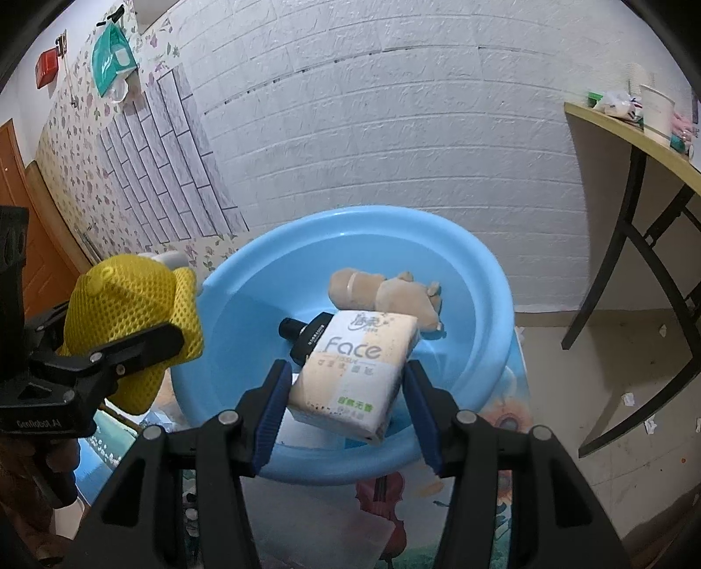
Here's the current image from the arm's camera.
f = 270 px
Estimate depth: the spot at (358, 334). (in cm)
Depth: 12.5 centimeters.
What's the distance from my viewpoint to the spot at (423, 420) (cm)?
Maybe 8.3 centimeters.
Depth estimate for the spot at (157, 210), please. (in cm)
It's 79.6 centimeters away.
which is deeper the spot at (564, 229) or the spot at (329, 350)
That's the spot at (564, 229).
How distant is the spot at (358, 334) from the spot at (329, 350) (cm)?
Best guess: 1.6 centimeters.
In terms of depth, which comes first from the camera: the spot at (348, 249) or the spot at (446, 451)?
The spot at (446, 451).
